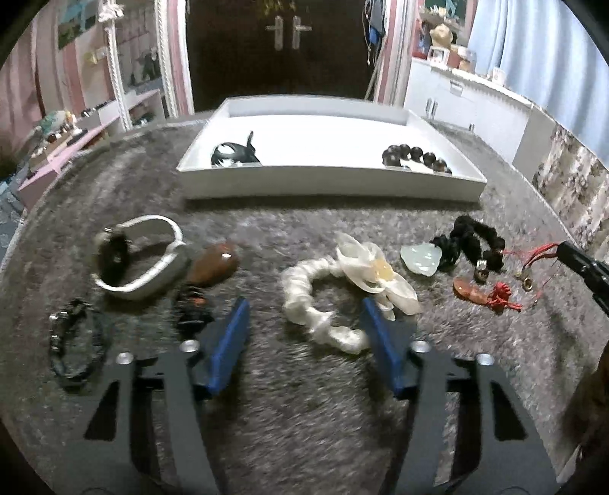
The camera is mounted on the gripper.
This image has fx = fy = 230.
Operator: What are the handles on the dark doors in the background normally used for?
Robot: Opening and closing the doors
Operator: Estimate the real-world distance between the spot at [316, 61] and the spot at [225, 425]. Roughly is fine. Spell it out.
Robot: one hundred ninety-two centimetres
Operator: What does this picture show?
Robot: A gripper's view of a grey cloth-covered table with hair ties, bracelets and small stones in front of a shallow white tray, with a room behind.
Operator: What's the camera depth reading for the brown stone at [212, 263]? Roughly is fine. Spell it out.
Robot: fifteen centimetres
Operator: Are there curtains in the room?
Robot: Yes
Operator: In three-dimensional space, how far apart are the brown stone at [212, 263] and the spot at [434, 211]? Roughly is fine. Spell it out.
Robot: twenty-one centimetres
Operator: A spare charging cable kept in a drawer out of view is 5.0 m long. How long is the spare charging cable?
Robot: 5.0 m
